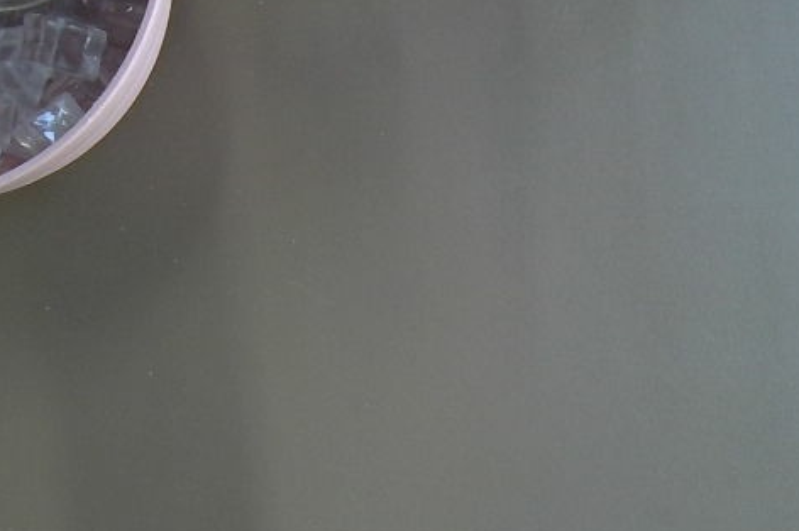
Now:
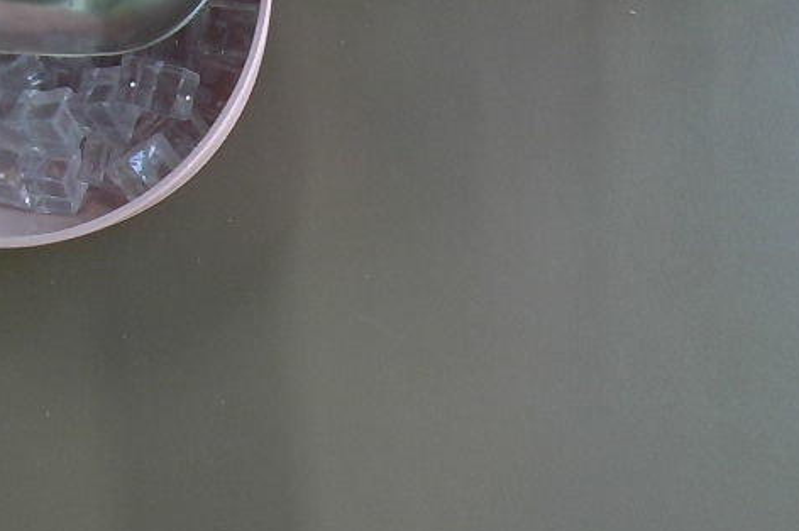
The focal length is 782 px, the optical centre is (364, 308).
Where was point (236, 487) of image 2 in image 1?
[166, 458]
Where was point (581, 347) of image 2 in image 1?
[510, 306]
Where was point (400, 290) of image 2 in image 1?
[327, 253]
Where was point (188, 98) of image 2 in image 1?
[96, 58]
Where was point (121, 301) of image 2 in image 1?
[42, 272]
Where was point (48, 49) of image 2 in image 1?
out of view
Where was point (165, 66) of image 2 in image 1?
[68, 23]
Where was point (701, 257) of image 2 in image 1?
[626, 212]
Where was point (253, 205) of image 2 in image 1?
[175, 170]
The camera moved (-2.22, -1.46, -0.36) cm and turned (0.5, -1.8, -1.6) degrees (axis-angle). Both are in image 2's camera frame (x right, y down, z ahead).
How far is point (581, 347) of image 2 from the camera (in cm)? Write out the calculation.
Same point in image 1: (510, 306)
Lens distortion: small
Corrected for the turn = (510, 306) rotated by (-0.5, 1.8, 1.6) degrees = (535, 317)
Disparity in x = 535 - 581 = -46 px
Pixels from centre = 535 - 364 = 171 px
Depth = (focal length · move right - pixels from centre · move ahead) / disparity = (782 · (-2.22) - 171 · (-0.36)) / (-46) = (-1736.04 - (-61.56)) / (-46) = -1674.48 / (-46) = 36.4 cm
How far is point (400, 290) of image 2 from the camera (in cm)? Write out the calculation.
Same point in image 1: (327, 253)
Lens distortion: small
Corrected for the turn = (327, 253) rotated by (-0.5, 1.8, 1.6) degrees = (353, 259)
Disparity in x = 353 - 400 = -47 px
Pixels from centre = 353 - 364 = -11 px
Depth = (focal length · move right - pixels from centre · move ahead) / disparity = (782 · (-2.22) - (-11) · (-0.36)) / (-47) = (-1736.04 - 3.96) / (-47) = -1740 / (-47) = 37.0 cm
